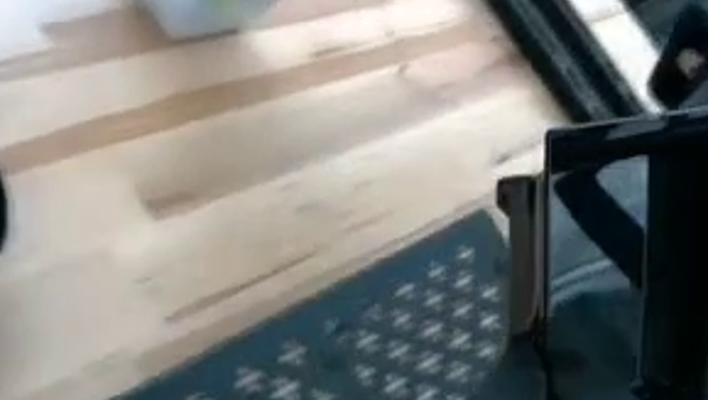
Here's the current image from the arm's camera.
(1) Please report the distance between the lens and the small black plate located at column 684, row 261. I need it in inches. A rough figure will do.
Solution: 5
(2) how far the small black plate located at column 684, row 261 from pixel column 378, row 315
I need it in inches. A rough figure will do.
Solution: 6
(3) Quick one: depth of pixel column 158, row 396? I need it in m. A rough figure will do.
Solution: 0.21
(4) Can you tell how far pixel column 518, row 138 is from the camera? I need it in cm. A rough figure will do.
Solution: 56
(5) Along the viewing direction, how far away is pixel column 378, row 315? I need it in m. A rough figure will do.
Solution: 0.26
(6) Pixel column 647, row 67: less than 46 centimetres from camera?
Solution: No.
